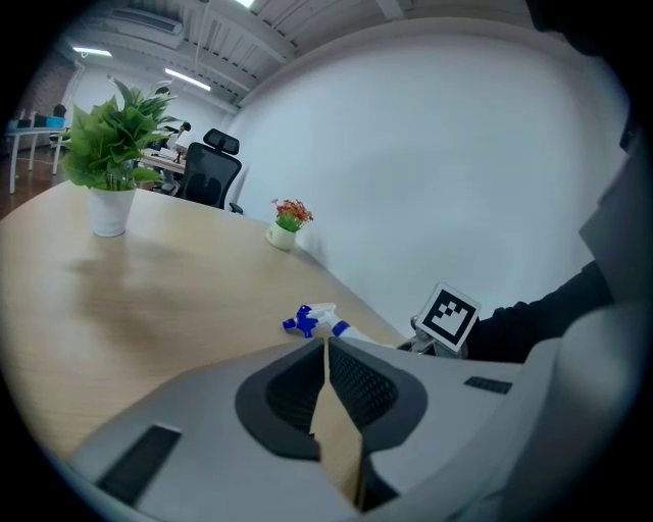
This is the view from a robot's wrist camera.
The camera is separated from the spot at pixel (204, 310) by 10.1 inches.
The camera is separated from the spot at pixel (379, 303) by 23.1 inches.
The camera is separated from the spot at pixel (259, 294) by 15.0 inches.
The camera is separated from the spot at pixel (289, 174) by 41.6 inches.
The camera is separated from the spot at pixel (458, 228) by 17.5 inches.
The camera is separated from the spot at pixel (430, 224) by 19.9 inches.
